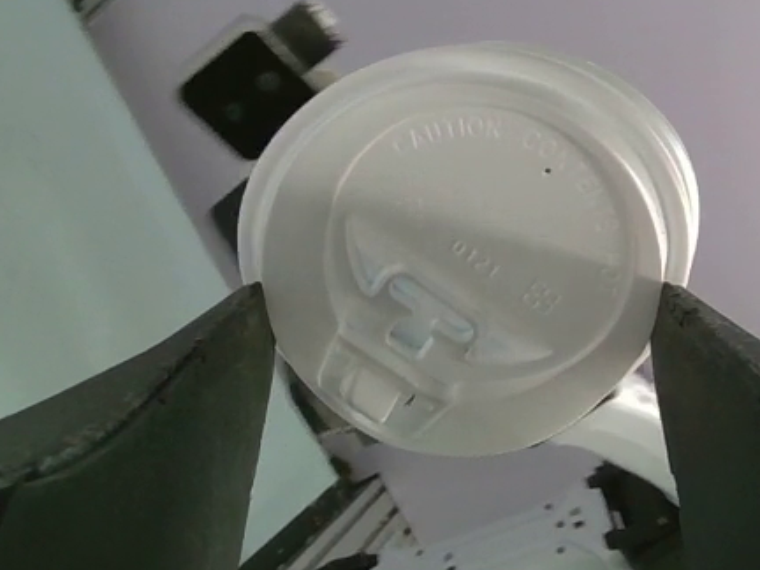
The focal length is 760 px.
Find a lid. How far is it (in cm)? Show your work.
Location: (470, 208)
Edges: (315, 390), (622, 82)
Size in pixels = √((622 - 315)² + (390 - 82)²) = 435 px
True size ≈ 8.5 cm
Depth = focal length · true size / size in pixels = 760 · 8.5 / 435 = 14.9 cm
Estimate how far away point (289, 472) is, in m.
0.819
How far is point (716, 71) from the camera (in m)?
0.802
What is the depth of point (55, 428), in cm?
8.0
